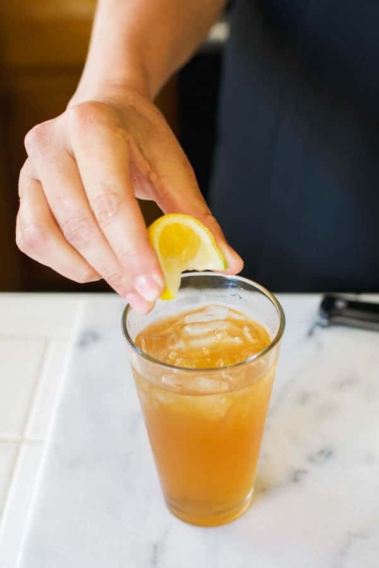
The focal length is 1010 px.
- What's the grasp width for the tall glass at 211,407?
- about 0.071 metres
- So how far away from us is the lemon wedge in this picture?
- about 0.544 metres
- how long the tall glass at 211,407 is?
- about 0.141 metres
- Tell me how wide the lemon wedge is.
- about 0.031 metres
